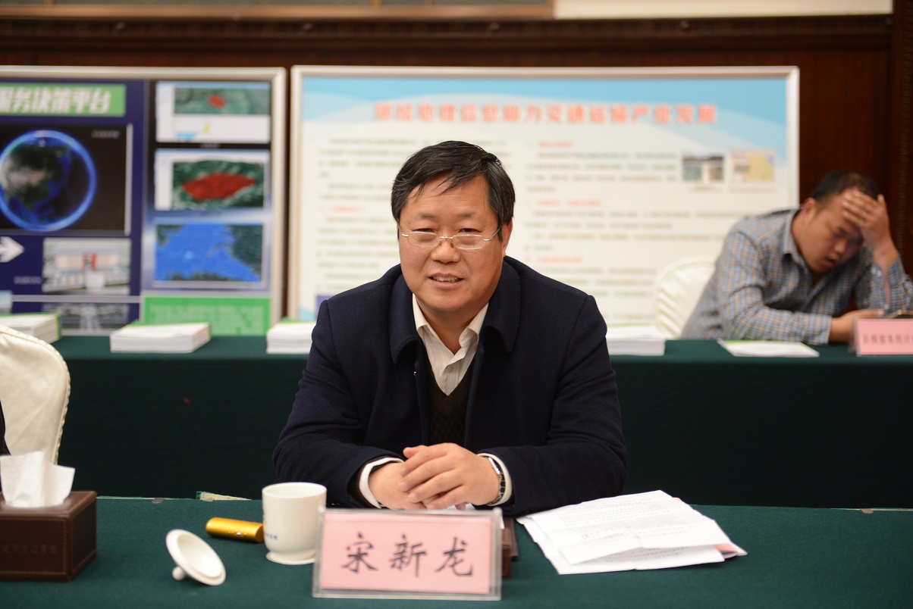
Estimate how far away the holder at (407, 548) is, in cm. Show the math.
Opposite edges: (317, 553), (501, 555)
Real size ≈ 20.1 cm
Apparent size = √((501 − 317)² + (555 − 553)²) = 184 px
Focal length ≈ 1520 px
Distance = focal length × real size ÷ apparent size = 1520 × 20.1 ÷ 184 = 166.0 cm
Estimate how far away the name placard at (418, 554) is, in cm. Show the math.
Opposite edges: (317, 554), (501, 554)
Real size ≈ 20.2 cm
Apparent size = 501 − 317 = 184 px
Distance = focal length × real size ÷ apparent size = 1520 × 20.2 ÷ 184 = 166.9 cm
